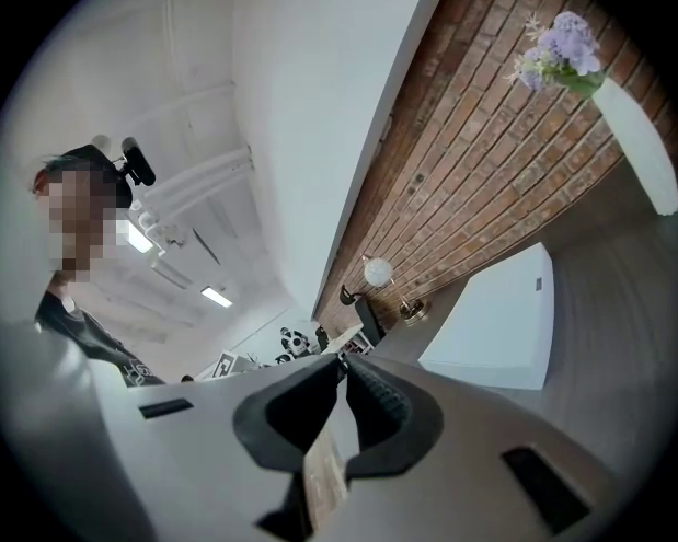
<question>For my depth test, please say which of the spot at pixel x=188, y=327 and the spot at pixel x=237, y=202 is the farther object.</question>
<answer>The spot at pixel x=188, y=327</answer>
<question>how far between the spot at pixel x=231, y=160 and the spot at pixel x=237, y=202
Roughly is fine.</question>
<answer>Approximately 95 cm</answer>
<question>How far is the spot at pixel x=391, y=173 from me, looking through this camera? Roughly is fine.</question>
<answer>Approximately 70 cm</answer>
<question>which one closer to camera, the spot at pixel x=277, y=321 or the spot at pixel x=352, y=274?</question>
<answer>The spot at pixel x=352, y=274</answer>
<question>Which is closer to where the photo was taken from, the spot at pixel x=231, y=160 or the spot at pixel x=250, y=255?</question>
<answer>The spot at pixel x=231, y=160</answer>
<question>How far is it from the spot at pixel x=391, y=173 over to the spot at pixel x=188, y=327? Roughly is fine.</question>
<answer>Approximately 601 cm</answer>
<question>What's the length of the vector from the spot at pixel x=352, y=274 to the spot at pixel x=277, y=321? Roughly is fine.</question>
<answer>Approximately 385 cm</answer>
